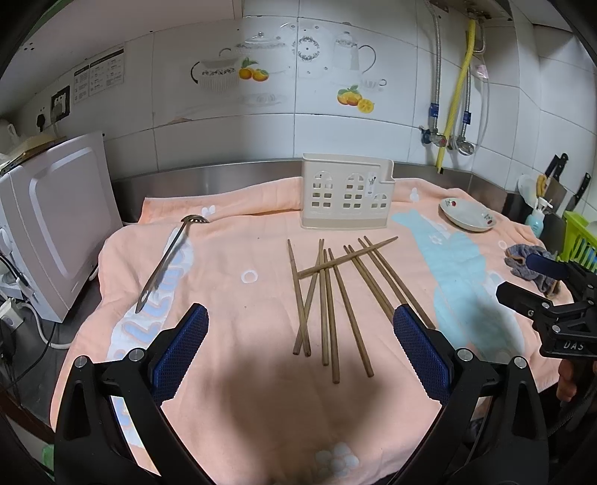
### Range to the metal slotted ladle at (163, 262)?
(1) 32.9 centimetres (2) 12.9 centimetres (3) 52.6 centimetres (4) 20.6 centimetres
1

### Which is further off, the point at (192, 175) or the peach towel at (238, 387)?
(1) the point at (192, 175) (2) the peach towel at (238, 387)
1

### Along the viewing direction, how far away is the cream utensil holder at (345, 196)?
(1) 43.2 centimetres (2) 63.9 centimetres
1

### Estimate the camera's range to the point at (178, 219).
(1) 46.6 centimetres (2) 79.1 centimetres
1

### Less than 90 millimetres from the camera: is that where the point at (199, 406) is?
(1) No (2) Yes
1

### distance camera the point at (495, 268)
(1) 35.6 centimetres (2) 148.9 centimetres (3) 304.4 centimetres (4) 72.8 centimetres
1

